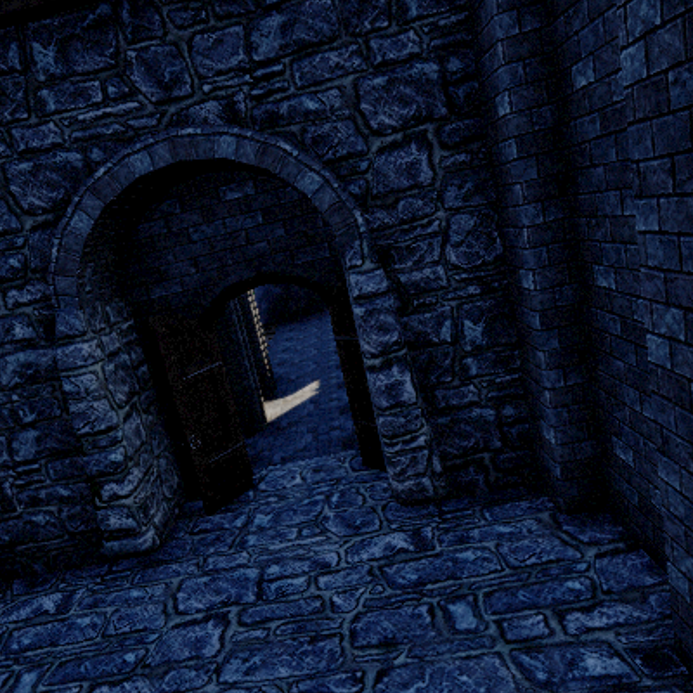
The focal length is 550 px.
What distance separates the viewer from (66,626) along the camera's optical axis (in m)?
5.25

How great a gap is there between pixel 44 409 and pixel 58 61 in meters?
3.56

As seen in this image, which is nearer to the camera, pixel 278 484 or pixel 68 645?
pixel 68 645

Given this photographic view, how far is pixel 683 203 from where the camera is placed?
2798 millimetres

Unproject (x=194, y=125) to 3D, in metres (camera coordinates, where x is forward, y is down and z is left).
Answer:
(5.30, -2.14, 1.49)

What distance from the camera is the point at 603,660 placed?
392 centimetres

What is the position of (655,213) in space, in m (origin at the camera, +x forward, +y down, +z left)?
(3.03, -0.68, -1.56)

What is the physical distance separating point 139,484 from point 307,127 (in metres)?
4.23

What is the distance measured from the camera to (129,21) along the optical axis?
507 cm

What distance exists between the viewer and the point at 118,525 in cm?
594

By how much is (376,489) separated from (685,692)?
367 centimetres

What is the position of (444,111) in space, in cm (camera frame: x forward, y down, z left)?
(540, -221, -89)

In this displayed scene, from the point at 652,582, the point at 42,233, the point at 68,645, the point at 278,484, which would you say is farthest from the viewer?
the point at 278,484

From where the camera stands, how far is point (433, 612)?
4.62 m

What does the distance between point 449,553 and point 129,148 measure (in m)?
4.96

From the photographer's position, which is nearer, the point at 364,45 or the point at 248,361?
the point at 364,45

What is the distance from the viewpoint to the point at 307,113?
533cm

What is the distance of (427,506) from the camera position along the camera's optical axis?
623 cm

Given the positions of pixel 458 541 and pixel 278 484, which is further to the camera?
pixel 278 484

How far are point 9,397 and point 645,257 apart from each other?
19.8 feet

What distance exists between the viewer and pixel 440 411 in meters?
6.05

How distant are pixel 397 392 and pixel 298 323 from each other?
14.2 meters

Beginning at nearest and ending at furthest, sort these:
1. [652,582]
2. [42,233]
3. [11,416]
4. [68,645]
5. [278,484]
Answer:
[652,582] < [68,645] < [42,233] < [11,416] < [278,484]
